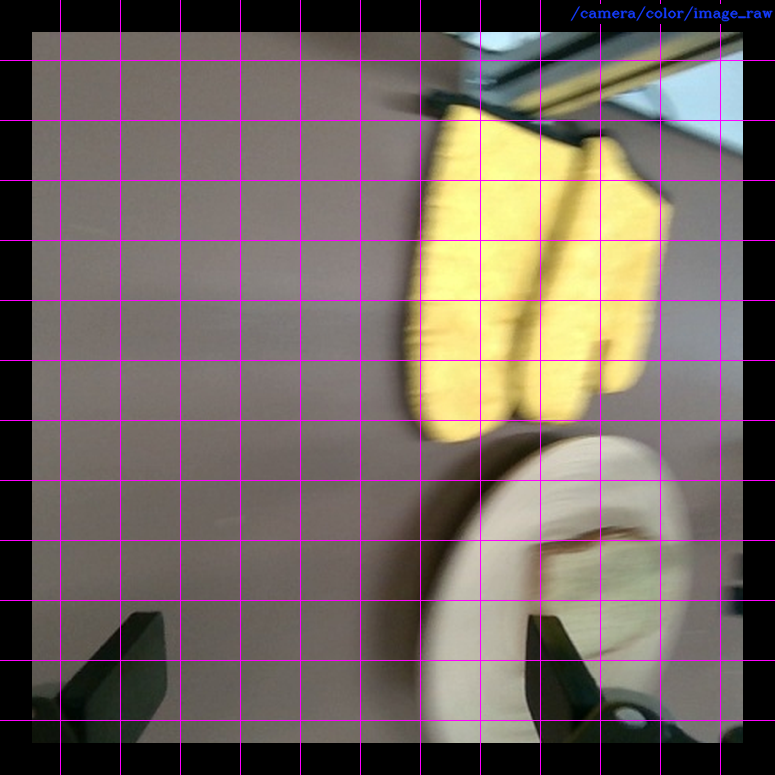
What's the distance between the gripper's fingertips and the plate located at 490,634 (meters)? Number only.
0.372
